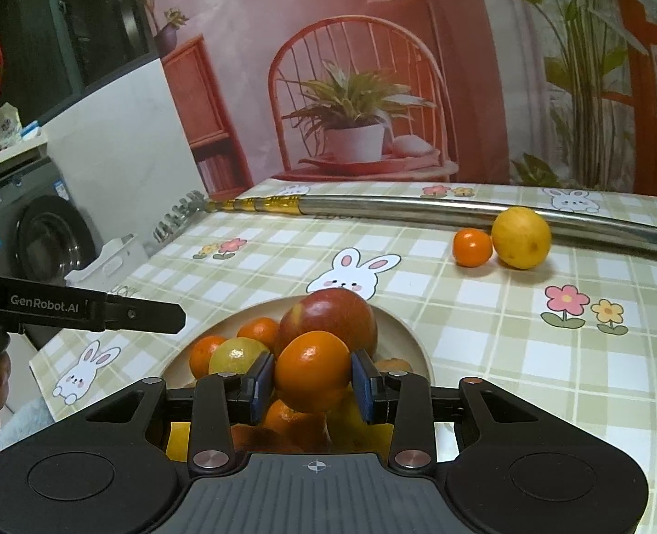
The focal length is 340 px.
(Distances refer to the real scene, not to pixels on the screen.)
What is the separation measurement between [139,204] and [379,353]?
5.254 ft

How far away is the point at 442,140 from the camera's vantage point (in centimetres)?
71.4

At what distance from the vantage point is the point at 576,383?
193 mm

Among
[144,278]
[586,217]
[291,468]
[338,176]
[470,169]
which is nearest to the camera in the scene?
[291,468]

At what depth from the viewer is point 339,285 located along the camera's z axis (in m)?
0.37

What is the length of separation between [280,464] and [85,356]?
43.0 centimetres

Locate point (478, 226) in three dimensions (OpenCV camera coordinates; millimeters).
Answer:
(180, -50, 386)

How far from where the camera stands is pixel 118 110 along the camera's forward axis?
1.26 m

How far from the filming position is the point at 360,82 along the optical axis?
706 millimetres

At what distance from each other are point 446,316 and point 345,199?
26.1 cm

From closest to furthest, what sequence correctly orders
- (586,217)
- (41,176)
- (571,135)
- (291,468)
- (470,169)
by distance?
(291,468) → (586,217) → (571,135) → (470,169) → (41,176)

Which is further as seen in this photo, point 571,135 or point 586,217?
point 571,135

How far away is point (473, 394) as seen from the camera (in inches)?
3.51

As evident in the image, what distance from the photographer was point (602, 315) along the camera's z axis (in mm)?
232

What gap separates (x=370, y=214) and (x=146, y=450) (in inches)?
17.40

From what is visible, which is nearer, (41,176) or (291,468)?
(291,468)

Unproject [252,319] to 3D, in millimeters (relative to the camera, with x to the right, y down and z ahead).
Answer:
(-70, 48, 311)

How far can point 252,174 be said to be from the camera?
39.11 inches

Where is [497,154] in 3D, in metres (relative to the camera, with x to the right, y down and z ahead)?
(0.378, -0.252, 0.672)

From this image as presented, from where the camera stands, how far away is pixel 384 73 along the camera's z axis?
67.2 centimetres

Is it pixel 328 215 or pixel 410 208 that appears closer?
pixel 410 208

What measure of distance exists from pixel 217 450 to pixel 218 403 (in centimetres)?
2.2

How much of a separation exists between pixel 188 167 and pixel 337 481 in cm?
160.4
